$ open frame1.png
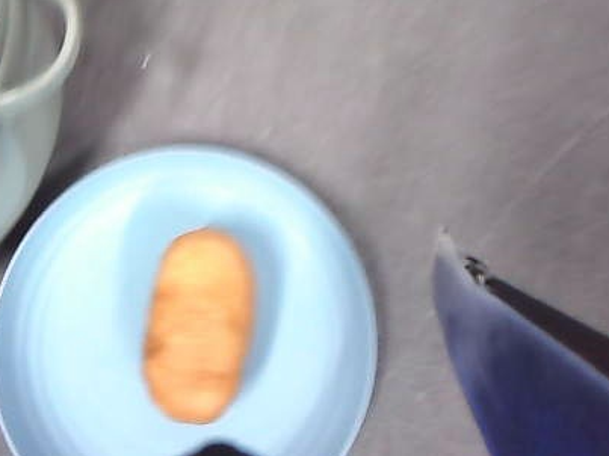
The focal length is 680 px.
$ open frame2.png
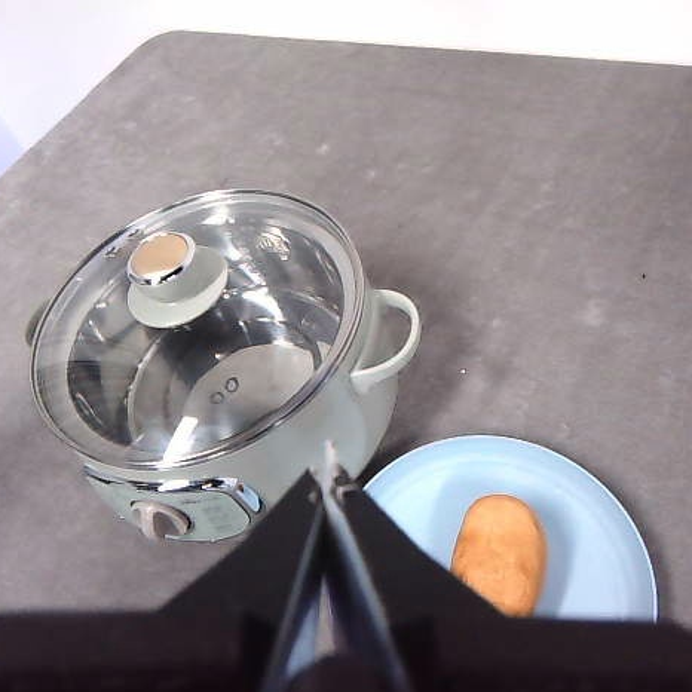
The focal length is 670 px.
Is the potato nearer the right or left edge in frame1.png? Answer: left
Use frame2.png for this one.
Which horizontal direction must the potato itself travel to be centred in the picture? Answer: left
